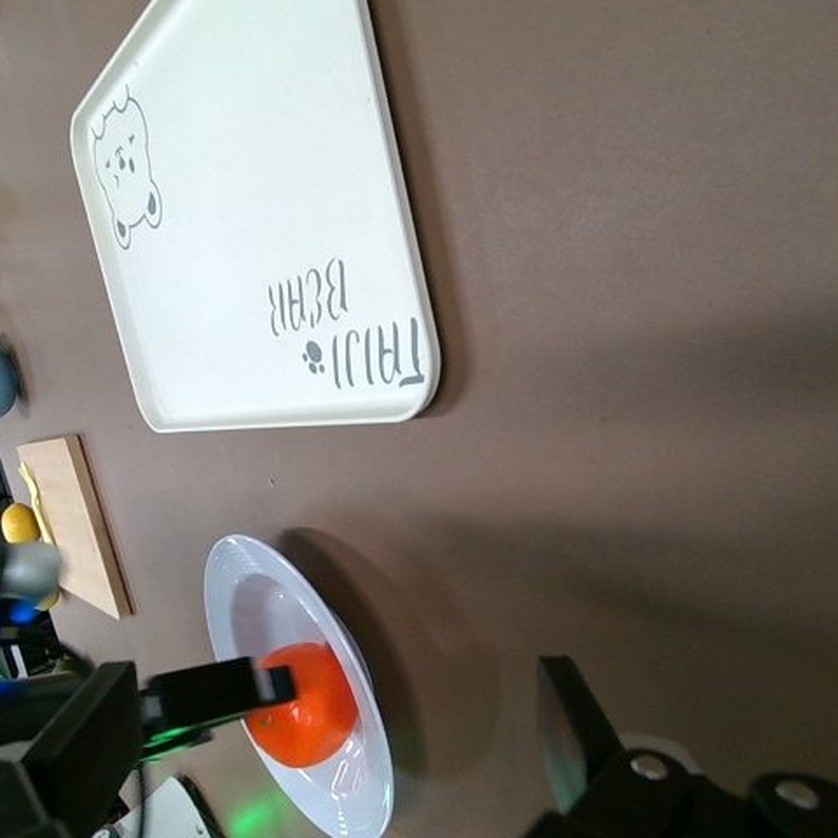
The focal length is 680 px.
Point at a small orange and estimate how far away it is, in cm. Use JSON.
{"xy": [301, 732], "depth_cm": 42.1}
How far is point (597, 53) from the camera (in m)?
0.222
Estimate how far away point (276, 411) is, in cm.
43.5
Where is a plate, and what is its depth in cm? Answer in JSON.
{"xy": [262, 606], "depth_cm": 50.4}
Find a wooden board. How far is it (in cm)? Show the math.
Pixel: (91, 576)
Edge pixels: (47, 441), (103, 612)
Span in the image = √((103 − 47)² + (612 − 441)²) = 180 px
True span ≈ 24.2 cm
Depth = focal length × true span / span in the image = 680 × 24.2 / 180 = 91.4 cm
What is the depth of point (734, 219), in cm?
20.3
